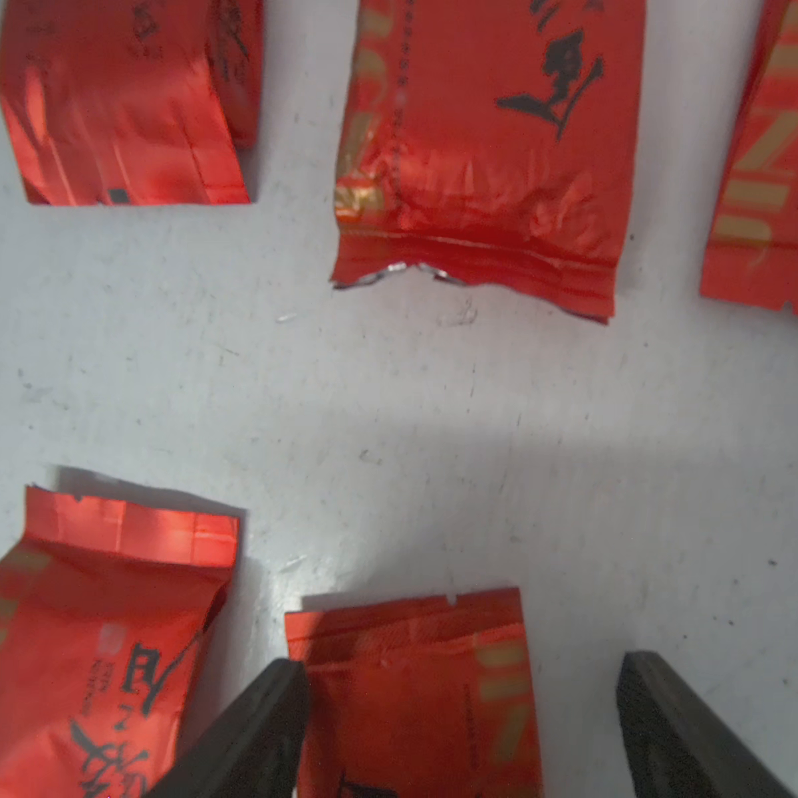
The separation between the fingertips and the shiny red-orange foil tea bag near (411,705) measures 0.8 centimetres.
